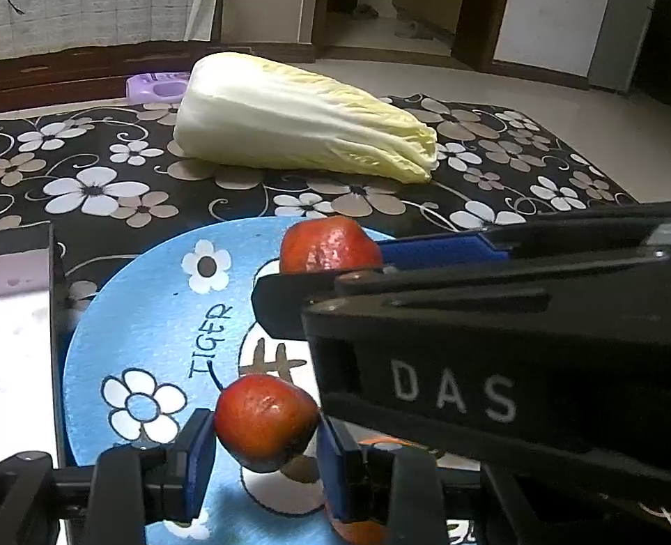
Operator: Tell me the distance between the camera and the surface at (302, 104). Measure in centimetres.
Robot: 36 centimetres
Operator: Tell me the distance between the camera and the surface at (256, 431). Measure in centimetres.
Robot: 14 centimetres
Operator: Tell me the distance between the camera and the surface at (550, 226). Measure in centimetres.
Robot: 14 centimetres
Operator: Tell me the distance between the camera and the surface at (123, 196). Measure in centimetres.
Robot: 34 centimetres
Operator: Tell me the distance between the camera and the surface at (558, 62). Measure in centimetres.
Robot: 268 centimetres
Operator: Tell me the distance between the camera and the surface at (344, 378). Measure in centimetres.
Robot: 8 centimetres
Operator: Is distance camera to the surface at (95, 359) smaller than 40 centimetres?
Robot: yes
